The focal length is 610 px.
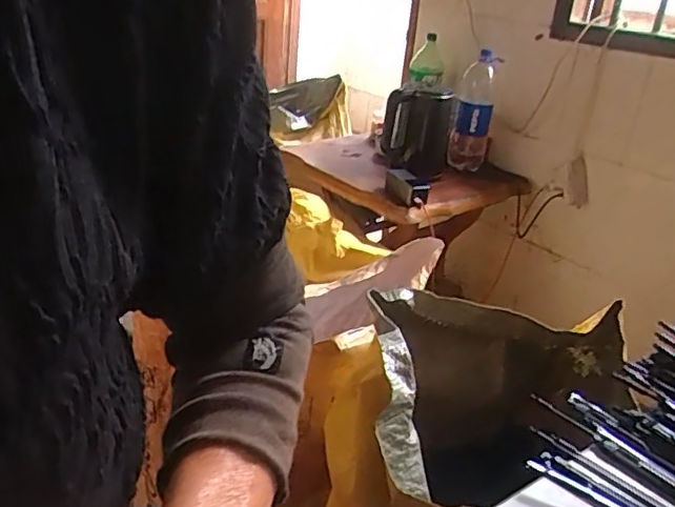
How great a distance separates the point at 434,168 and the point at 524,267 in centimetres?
42.9

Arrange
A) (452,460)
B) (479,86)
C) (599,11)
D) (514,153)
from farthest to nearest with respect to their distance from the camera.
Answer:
(514,153) → (479,86) → (599,11) → (452,460)

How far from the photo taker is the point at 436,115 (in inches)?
55.74

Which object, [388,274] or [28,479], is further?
[388,274]

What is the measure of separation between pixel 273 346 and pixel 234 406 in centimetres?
4.1

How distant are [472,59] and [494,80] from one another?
0.08 m

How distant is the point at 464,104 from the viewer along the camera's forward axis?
1487 mm

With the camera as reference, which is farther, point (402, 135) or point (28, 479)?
point (402, 135)

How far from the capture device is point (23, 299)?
151 mm

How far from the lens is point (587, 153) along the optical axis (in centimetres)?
138.0

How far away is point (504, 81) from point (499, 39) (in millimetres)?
97

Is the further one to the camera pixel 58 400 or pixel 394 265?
pixel 394 265

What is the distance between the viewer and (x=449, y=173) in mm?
1563

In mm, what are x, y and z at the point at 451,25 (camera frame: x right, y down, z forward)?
(289, -577, 1540)

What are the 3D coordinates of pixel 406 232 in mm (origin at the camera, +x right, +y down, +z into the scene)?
(161, -48, 1423)

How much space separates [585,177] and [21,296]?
4.648 ft

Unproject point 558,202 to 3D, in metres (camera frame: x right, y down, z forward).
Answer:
(0.544, -0.125, 1.495)

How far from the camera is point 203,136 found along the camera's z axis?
213 mm

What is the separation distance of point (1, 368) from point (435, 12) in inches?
62.79

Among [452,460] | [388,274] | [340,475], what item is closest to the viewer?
[340,475]

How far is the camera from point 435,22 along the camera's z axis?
1573mm

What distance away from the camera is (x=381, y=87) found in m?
2.86

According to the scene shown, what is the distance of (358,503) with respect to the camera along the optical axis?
0.53 meters
